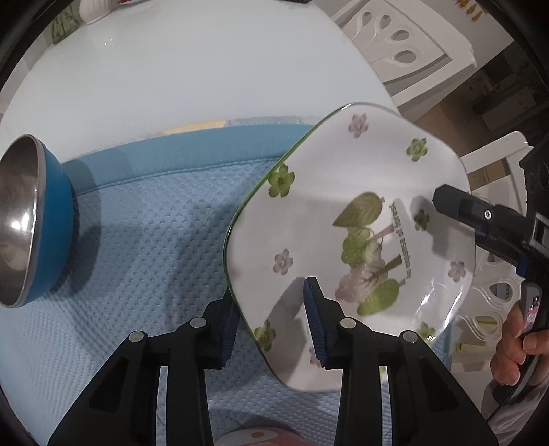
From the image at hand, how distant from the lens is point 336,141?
0.110m

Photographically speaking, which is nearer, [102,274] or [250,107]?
[102,274]

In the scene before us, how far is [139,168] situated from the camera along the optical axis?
0.114 meters

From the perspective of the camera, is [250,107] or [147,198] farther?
[250,107]

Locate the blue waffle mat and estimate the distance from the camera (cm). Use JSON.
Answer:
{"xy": [144, 240], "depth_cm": 10.9}

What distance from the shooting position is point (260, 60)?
0.534 feet

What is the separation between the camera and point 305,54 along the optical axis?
0.589 feet

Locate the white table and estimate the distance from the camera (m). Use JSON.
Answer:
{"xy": [192, 69], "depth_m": 0.145}

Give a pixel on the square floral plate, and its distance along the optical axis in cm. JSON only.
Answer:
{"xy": [349, 220], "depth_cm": 12.9}

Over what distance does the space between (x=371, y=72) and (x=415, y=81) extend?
9.2 centimetres

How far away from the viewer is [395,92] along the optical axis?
0.247 metres

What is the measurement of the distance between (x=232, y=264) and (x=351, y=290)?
7.8cm

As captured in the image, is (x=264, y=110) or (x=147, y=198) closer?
(x=147, y=198)

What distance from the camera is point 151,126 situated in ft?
0.418

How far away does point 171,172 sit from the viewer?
0.388 ft

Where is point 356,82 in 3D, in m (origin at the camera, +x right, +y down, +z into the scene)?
(0.097, -0.168, 0.186)

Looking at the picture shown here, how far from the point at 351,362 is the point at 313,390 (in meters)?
0.084

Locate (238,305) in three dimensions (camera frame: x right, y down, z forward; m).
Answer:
(-0.017, 0.038, 0.101)

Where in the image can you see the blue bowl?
(51,226)

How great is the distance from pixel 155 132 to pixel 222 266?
10.8cm

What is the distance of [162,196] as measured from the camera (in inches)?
4.53
